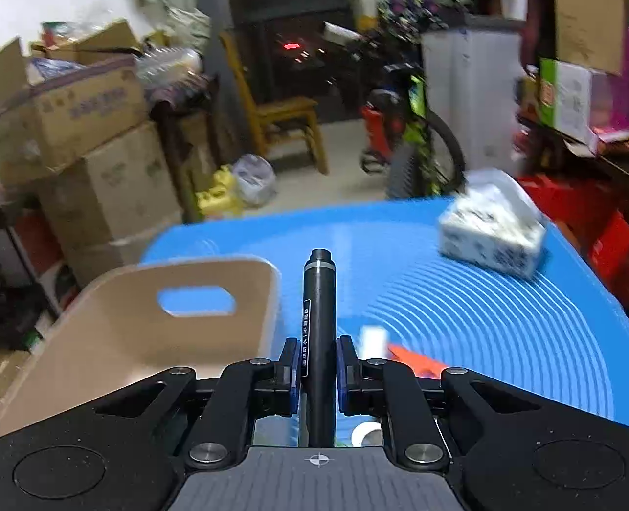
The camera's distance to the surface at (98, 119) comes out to 82.3 cm.
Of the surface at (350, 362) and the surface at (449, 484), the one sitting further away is the surface at (350, 362).
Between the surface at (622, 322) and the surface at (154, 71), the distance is 140.4 cm.
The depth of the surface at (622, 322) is 29.6 cm.
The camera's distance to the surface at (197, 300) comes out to 46.8 cm.
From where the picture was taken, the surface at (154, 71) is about 108.7 cm away.
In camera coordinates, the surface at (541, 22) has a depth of 83.4 cm.
